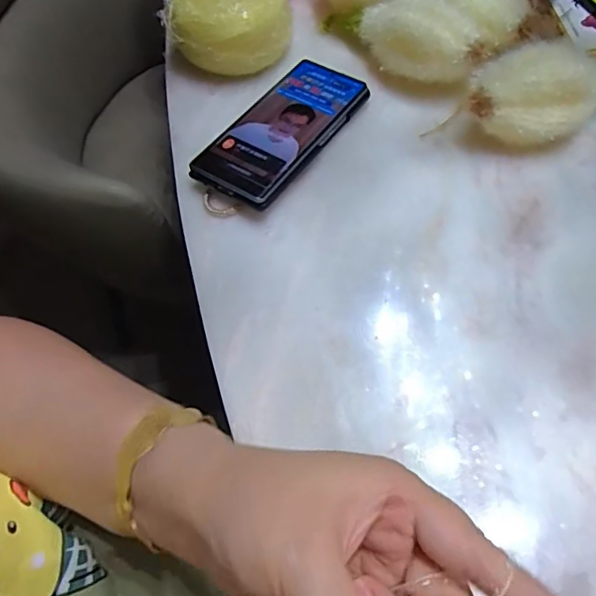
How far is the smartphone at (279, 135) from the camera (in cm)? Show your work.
Edge pixels: (220, 192), (340, 72)
Physical size across the view ~ 14.5 cm
Size in the image = sqrt((340 - 220)**2 + (192 - 72)**2) = 170 px
Focal length ~ 520 px
Distance from the camera = focal length * physical size / size in the image = 520 * 14.5 / 170 = 44.4 cm
